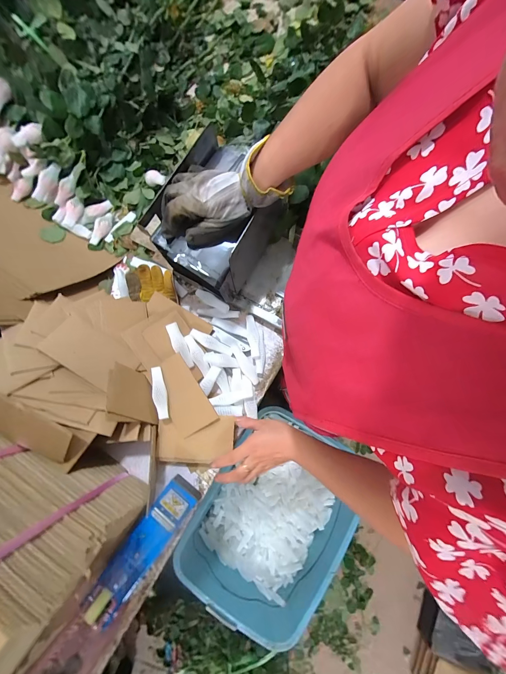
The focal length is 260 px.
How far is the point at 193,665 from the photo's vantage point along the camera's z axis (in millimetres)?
1194

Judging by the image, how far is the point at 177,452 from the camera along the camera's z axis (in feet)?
1.554

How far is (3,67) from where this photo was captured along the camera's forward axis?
0.510m

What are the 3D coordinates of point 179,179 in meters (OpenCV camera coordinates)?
(-0.111, -0.239, 0.395)

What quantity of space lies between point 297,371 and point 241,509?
1021 mm

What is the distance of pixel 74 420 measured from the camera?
0.404 m

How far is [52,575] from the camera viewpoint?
10.91 inches

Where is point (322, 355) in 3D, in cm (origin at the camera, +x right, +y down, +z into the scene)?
(5.8, 1.5, 21.5)

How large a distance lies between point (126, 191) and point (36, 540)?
645mm

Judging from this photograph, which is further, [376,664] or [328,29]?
[376,664]

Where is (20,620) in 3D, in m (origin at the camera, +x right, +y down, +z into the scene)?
(-0.206, 0.252, 0.231)

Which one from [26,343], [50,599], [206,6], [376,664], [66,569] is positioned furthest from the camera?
[376,664]

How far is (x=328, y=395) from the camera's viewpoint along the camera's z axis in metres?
0.210

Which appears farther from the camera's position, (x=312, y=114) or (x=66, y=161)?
(x=66, y=161)

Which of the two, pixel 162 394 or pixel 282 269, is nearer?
pixel 162 394

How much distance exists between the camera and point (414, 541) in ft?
0.580

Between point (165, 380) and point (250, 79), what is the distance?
0.740 meters

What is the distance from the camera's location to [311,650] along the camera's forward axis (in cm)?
121.7

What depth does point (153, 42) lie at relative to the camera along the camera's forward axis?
0.572 m

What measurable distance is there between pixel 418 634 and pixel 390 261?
74.28 inches

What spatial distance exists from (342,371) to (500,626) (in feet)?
0.603

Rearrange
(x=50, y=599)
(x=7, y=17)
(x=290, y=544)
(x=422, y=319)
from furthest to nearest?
(x=290, y=544)
(x=7, y=17)
(x=50, y=599)
(x=422, y=319)

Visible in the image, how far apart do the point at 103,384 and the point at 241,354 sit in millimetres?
252
